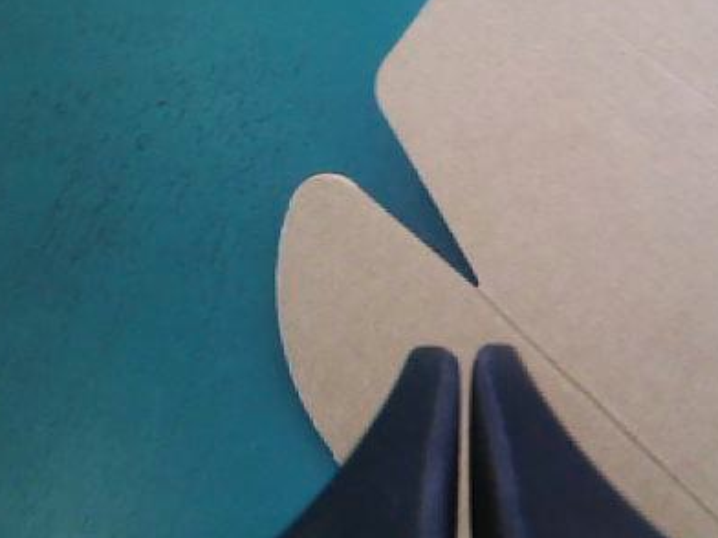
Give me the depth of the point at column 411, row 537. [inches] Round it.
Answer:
Depth: 3 in.
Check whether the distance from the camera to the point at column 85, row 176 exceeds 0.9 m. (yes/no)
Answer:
No
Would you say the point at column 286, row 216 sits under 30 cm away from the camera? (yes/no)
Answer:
No
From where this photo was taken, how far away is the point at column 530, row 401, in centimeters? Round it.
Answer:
Close to 10 cm.
